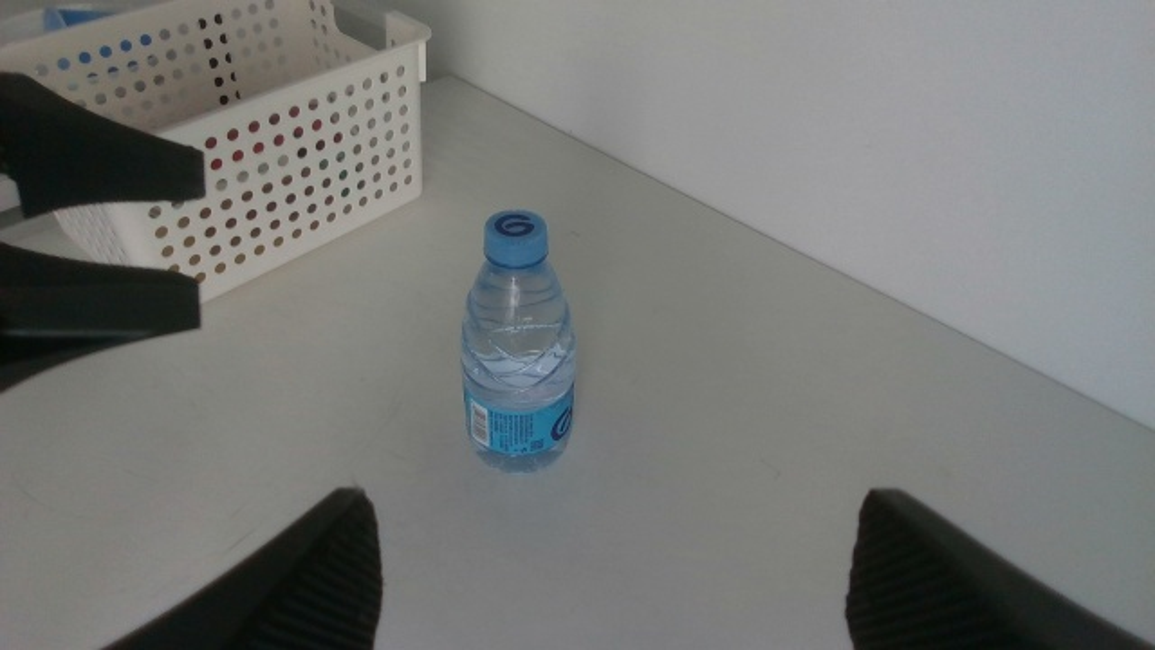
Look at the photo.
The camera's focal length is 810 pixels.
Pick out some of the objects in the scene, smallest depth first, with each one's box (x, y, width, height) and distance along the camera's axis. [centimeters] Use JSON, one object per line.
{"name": "clear plastic water bottle", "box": [460, 211, 116, 260], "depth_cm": 41.7}
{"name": "white plastic basket", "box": [0, 0, 430, 300], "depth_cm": 57.3}

